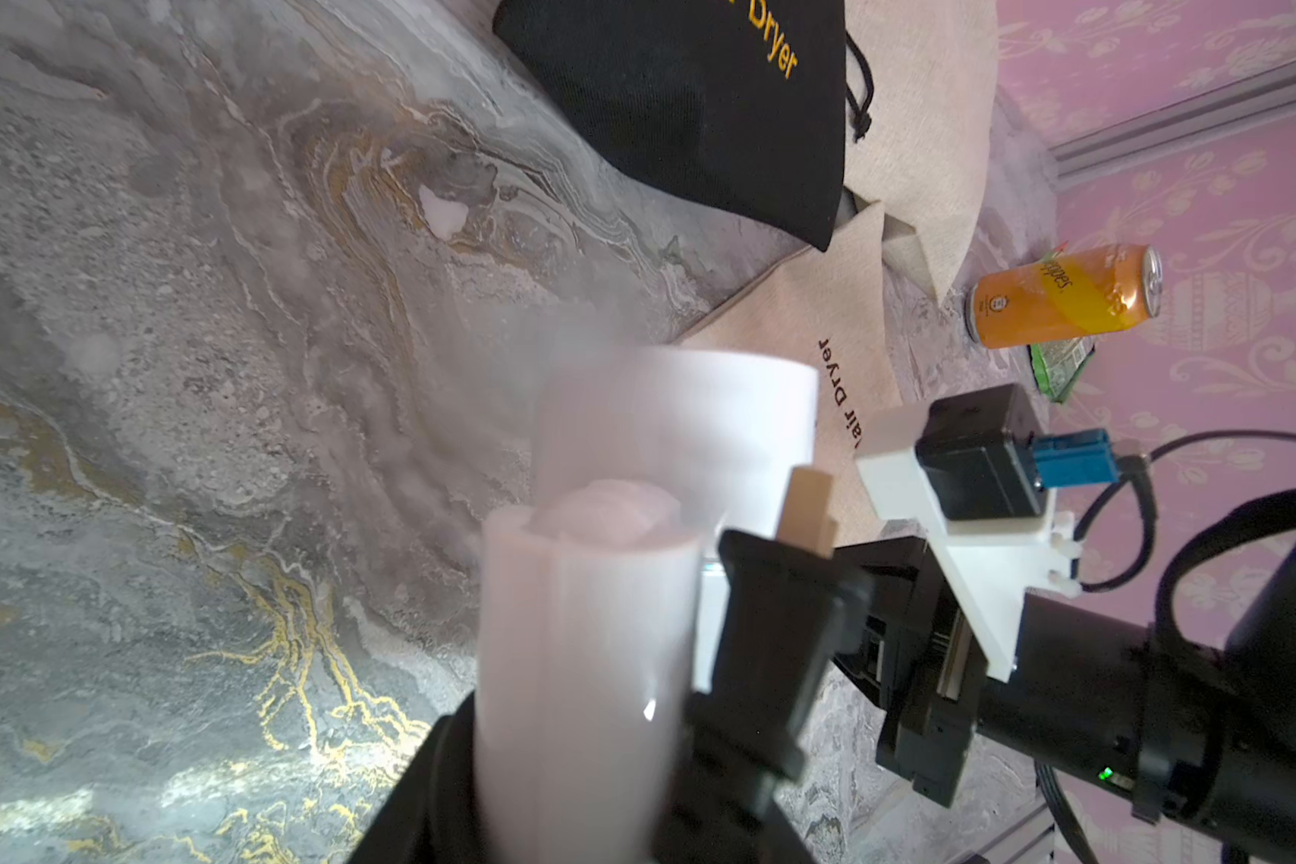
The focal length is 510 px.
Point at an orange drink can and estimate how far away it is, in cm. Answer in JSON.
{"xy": [1065, 297], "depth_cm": 41.7}
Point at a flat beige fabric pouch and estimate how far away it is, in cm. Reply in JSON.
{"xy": [805, 300], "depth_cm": 34.6}
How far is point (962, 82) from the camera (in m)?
0.33
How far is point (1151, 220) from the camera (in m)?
0.60
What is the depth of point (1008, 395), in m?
0.16
